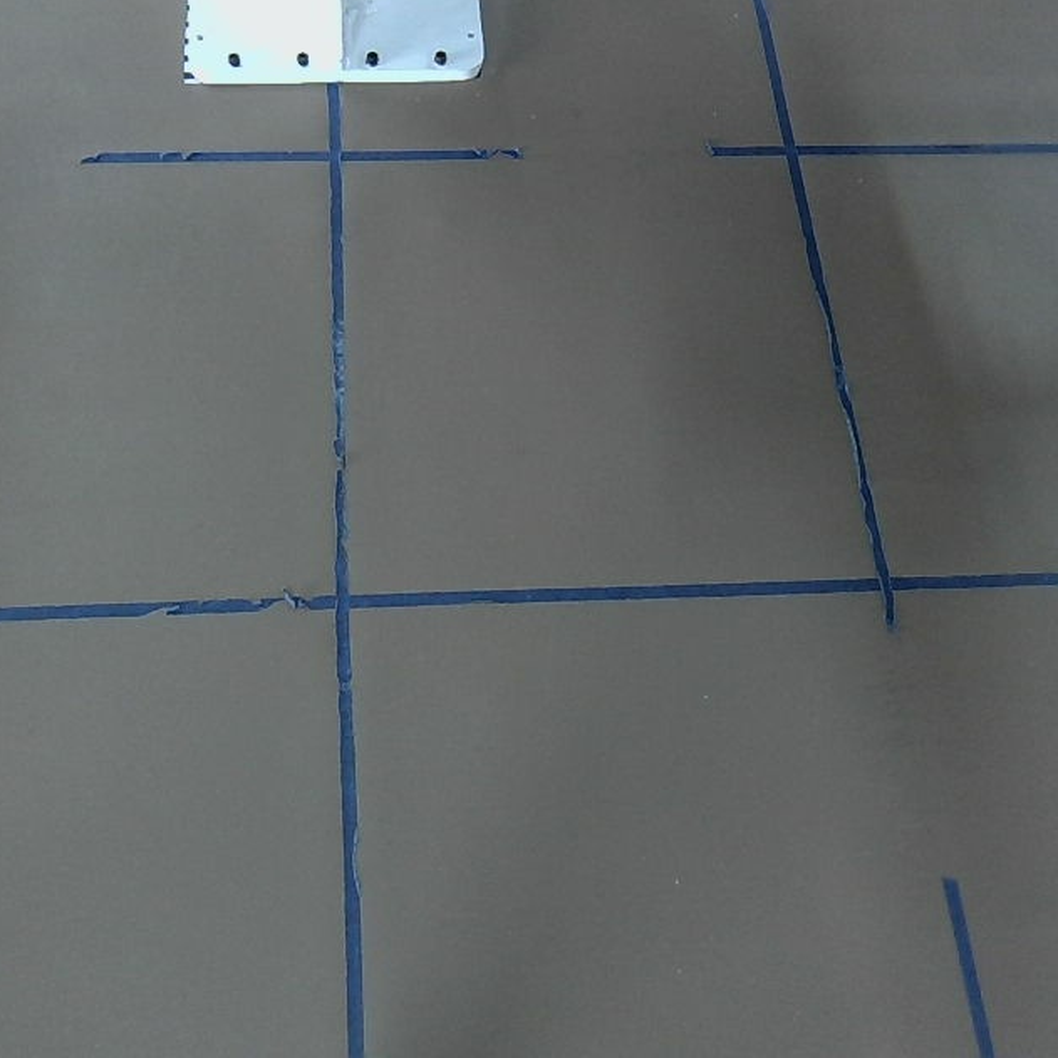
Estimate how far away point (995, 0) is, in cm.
110.9
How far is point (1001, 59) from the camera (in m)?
1.07
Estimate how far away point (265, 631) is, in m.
0.82
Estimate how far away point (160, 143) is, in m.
0.99
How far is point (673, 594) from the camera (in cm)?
84.6
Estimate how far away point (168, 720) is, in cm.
79.3
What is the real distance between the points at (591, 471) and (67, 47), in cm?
59.7
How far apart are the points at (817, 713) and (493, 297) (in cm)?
40.2
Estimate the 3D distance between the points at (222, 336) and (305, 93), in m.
0.25
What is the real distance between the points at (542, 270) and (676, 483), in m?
0.21
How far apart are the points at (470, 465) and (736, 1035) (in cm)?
42.3
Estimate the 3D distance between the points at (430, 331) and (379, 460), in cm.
11.9
